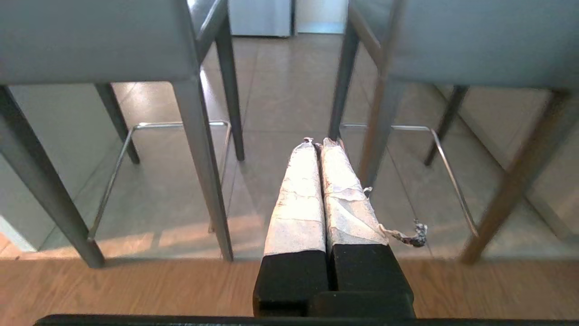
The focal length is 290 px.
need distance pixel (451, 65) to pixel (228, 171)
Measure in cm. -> 78.5
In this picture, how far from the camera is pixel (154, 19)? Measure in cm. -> 38.4
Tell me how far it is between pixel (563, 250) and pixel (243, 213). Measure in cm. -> 95.6
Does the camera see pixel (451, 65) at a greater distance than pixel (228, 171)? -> No.
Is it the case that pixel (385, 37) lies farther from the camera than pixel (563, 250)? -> No.
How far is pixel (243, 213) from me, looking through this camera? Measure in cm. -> 92.0
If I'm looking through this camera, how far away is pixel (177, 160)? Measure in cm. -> 108.0
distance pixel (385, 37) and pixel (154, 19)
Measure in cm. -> 33.4
